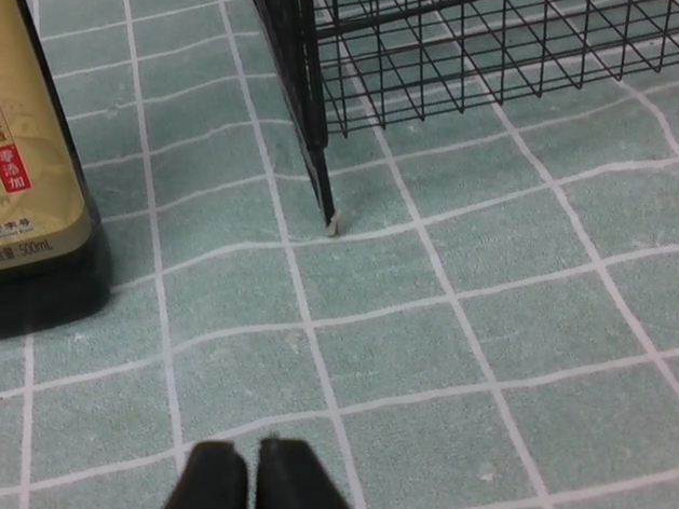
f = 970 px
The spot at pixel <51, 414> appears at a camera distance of 325 mm.
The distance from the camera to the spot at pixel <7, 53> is 266 mm.
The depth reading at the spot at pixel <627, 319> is 338 mm.
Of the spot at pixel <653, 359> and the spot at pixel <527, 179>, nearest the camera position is the spot at pixel <653, 359>.
